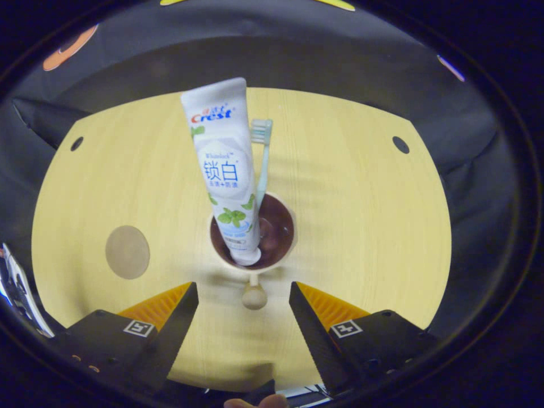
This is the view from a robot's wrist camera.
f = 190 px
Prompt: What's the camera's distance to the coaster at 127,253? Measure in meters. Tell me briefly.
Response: The coaster at 127,253 has a depth from the camera of 0.217 m.

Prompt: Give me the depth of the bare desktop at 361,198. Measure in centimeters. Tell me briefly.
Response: The estimated depth of the bare desktop at 361,198 from the camera is 29.7 cm.

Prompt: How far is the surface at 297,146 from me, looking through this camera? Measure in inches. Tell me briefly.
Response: Seen from the camera, the surface at 297,146 lies at a depth of 12.5 in.

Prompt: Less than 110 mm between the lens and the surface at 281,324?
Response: no

